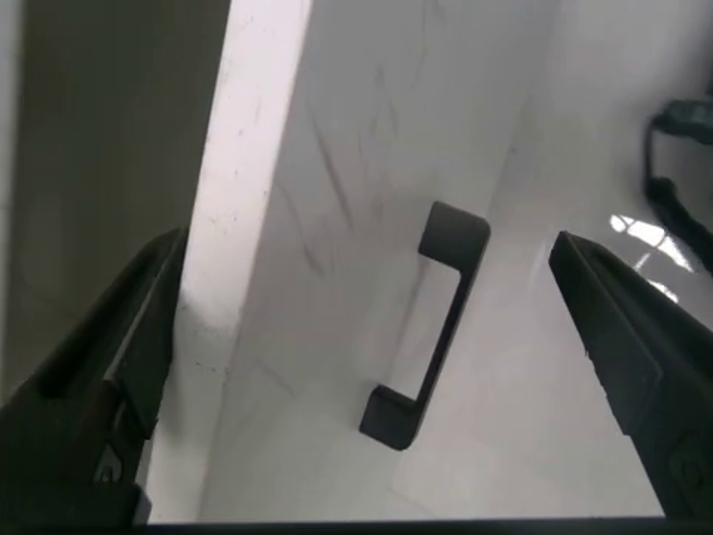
Is the spot at pixel [703, 299] less than 28 inches out from the lens?
Answer:
Yep
Estimate the distance that separates the spot at pixel [632, 112] and the spot at pixel [538, 265]. (Unit: inches)
Answer:
Approx. 7.2 inches
Which has the lower depth value, the spot at pixel [623, 452] or the spot at pixel [455, 503]?
Answer:
The spot at pixel [623, 452]
